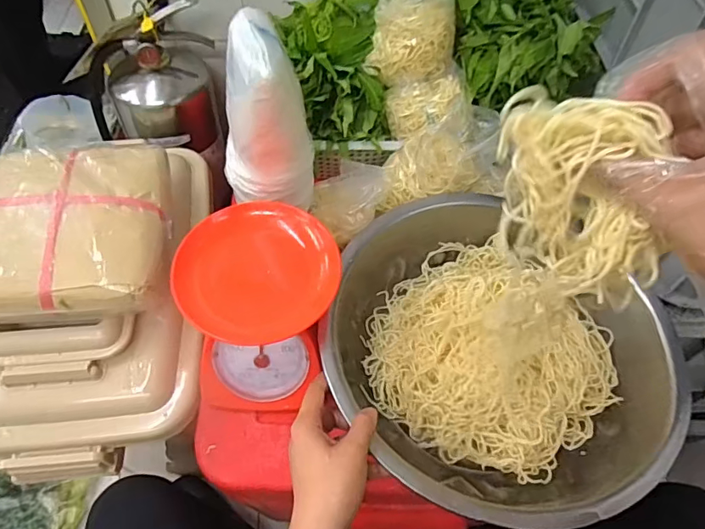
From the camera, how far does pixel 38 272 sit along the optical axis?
0.50 metres

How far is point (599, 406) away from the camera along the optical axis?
55.5cm

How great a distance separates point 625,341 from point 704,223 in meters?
0.40

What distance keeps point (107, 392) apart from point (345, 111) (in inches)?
17.96

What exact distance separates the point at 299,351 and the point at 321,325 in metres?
0.07

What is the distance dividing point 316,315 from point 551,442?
0.933 ft

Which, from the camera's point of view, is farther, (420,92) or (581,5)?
(581,5)

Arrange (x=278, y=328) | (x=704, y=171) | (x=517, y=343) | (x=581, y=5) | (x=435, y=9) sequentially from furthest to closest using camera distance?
(x=581, y=5), (x=435, y=9), (x=517, y=343), (x=278, y=328), (x=704, y=171)

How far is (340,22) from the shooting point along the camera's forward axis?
676 mm

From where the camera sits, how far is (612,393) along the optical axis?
1.825 feet

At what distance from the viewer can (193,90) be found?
2.697 feet

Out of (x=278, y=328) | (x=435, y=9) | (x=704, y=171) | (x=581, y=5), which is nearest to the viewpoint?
(x=704, y=171)

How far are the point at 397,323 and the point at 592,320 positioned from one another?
23.6 cm

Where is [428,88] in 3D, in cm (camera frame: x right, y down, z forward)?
(9.8, -23.0, 64.5)

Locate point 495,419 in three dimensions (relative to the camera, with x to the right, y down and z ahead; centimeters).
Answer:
(15.1, 16.5, 52.7)

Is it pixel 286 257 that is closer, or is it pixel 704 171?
pixel 704 171

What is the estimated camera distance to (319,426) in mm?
423

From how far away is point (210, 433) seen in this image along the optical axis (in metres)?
0.55

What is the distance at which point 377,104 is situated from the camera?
0.65m

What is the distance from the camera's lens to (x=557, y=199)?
27.9cm

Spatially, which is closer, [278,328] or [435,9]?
[278,328]

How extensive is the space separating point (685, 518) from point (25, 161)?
882 millimetres

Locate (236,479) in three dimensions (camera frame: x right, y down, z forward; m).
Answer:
(-0.132, 0.243, 0.545)
